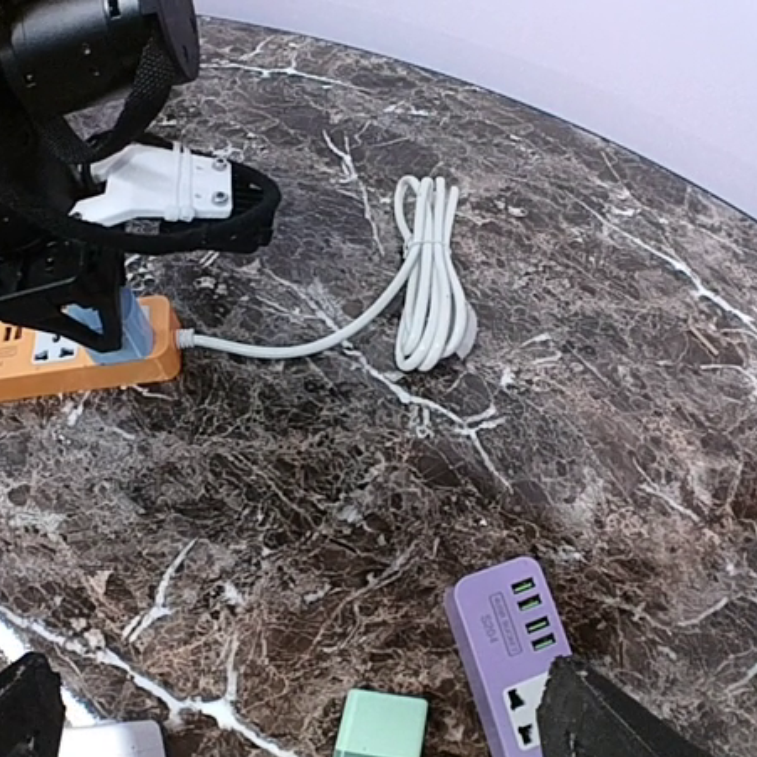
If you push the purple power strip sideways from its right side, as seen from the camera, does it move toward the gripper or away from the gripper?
toward the gripper
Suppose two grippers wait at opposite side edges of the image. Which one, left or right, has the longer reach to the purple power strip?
left
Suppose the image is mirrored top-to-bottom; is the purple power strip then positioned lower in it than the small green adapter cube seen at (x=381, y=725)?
yes
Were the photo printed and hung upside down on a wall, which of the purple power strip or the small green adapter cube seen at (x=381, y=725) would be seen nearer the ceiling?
the small green adapter cube
